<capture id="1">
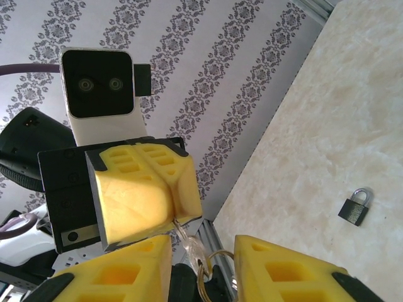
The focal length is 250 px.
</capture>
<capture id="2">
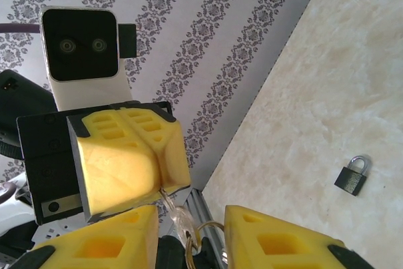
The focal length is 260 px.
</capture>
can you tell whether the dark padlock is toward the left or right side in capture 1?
right
